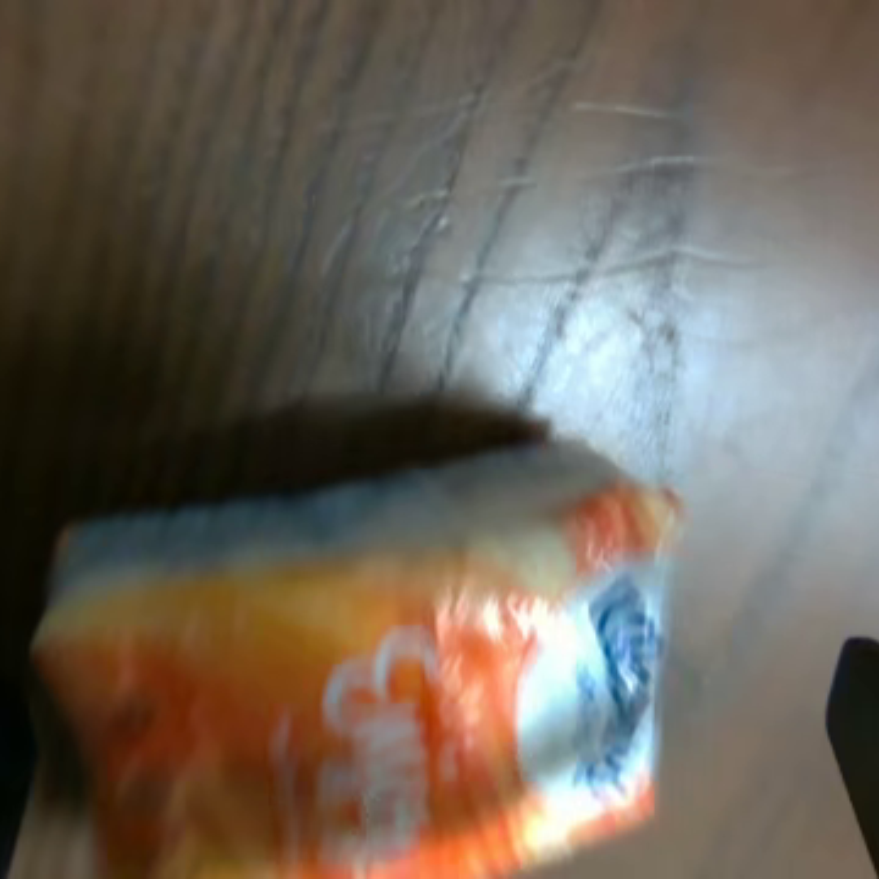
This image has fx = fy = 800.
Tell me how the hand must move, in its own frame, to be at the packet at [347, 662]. 0.2 inches left, 0.7 inches up, 0.3 inches back
